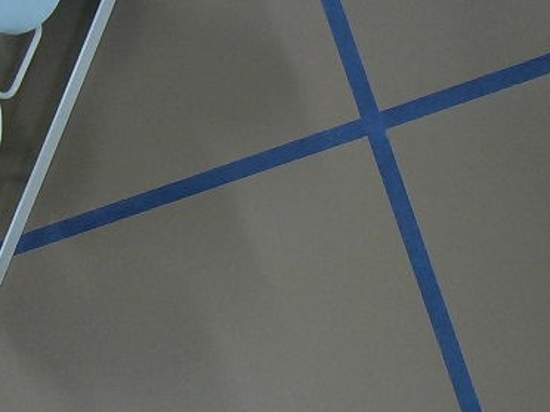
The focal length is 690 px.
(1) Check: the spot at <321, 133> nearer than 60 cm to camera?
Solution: Yep.
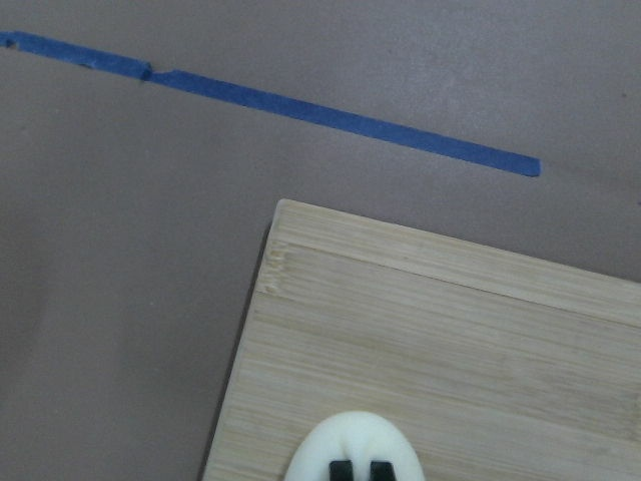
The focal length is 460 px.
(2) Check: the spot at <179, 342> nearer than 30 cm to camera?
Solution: Yep.
